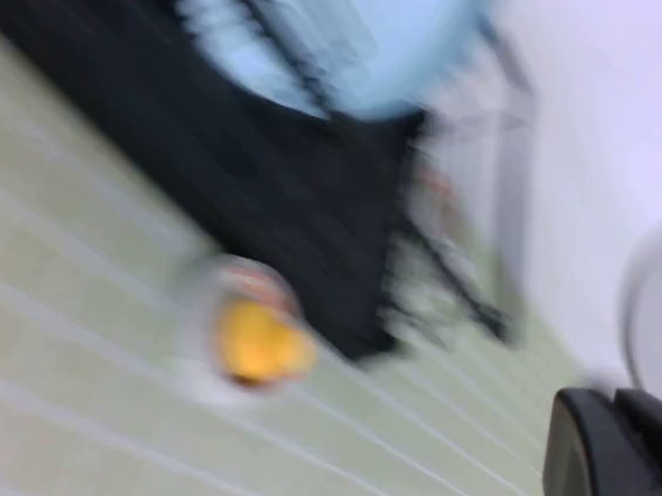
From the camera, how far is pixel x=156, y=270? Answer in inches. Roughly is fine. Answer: 18 inches
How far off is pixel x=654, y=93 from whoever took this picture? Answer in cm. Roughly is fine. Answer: 72 centimetres
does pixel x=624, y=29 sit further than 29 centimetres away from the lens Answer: yes
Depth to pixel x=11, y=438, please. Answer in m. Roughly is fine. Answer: 0.35 metres
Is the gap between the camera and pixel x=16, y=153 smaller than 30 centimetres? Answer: no
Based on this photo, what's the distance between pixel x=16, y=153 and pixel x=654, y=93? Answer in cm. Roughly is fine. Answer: 60 centimetres
